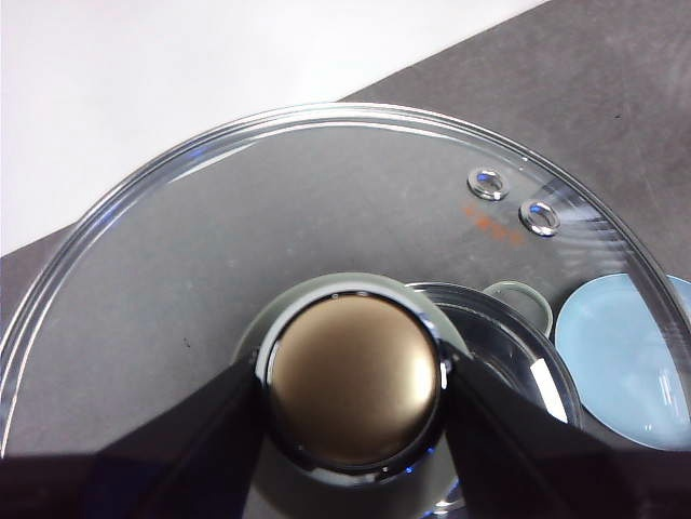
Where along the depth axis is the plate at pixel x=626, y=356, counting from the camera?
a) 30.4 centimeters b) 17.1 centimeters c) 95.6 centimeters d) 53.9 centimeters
d
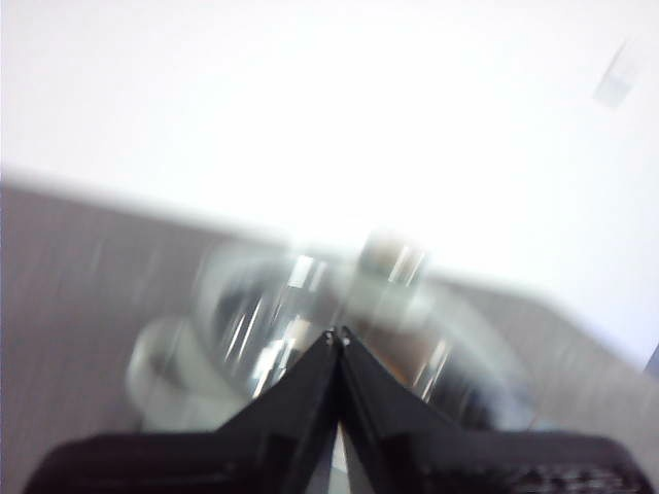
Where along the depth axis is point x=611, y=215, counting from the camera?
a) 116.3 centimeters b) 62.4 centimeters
a
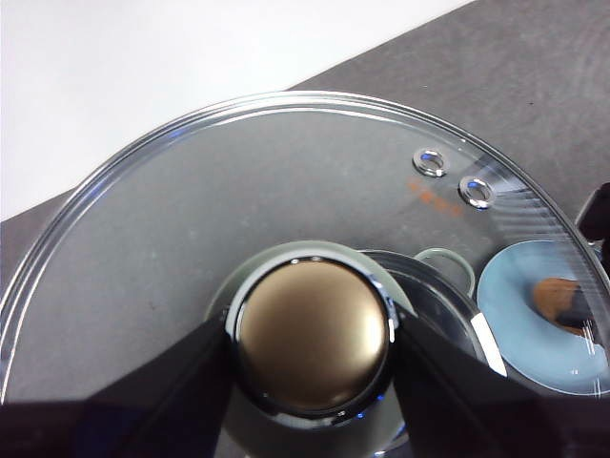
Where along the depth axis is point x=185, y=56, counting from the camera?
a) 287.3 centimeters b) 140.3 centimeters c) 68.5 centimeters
c
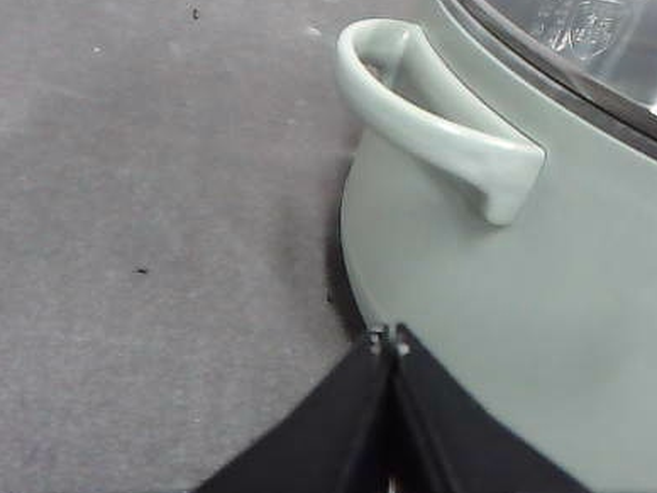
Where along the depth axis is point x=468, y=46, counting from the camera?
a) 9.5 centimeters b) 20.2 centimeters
b
